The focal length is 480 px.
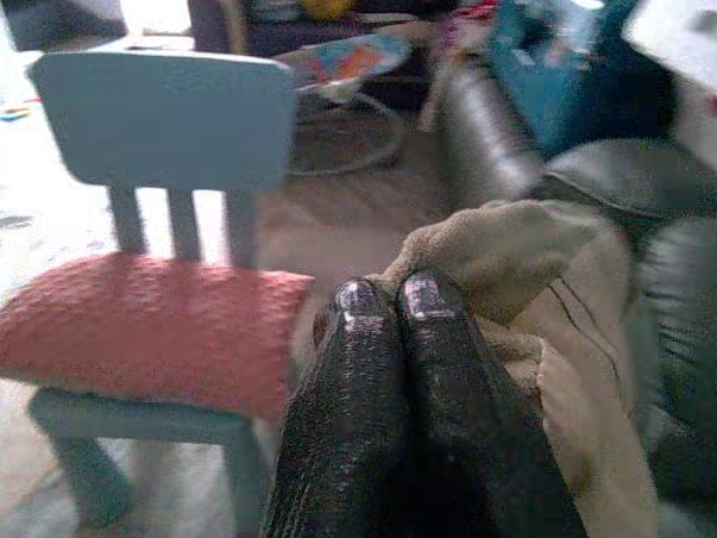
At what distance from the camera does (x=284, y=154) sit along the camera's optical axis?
676 mm

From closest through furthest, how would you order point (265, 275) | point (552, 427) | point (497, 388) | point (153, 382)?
point (497, 388), point (552, 427), point (153, 382), point (265, 275)

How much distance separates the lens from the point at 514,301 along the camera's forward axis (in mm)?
116

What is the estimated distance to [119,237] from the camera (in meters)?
0.73

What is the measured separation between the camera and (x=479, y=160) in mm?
990

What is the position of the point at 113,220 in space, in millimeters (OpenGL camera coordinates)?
(-377, 74, -737)

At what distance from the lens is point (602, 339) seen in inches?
4.77

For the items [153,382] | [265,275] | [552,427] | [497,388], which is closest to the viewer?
[497,388]

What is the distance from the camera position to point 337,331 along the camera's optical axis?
0.07 metres

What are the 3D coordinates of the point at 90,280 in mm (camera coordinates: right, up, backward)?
(-363, -16, -651)

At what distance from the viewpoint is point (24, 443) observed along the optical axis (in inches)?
35.61

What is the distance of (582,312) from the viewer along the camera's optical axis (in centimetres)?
12.2

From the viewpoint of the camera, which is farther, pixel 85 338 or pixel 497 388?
pixel 85 338

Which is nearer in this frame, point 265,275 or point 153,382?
point 153,382

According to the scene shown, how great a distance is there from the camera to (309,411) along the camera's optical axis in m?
0.06

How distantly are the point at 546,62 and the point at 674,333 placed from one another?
1.909 feet

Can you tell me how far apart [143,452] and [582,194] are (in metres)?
0.86

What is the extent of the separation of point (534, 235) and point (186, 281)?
0.59m

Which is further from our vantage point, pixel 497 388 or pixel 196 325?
pixel 196 325

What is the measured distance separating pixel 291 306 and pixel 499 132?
0.59 m

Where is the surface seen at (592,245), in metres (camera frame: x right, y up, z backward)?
(0.063, 0.006, -0.131)

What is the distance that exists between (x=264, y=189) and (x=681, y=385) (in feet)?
1.82

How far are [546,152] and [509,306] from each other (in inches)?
31.97
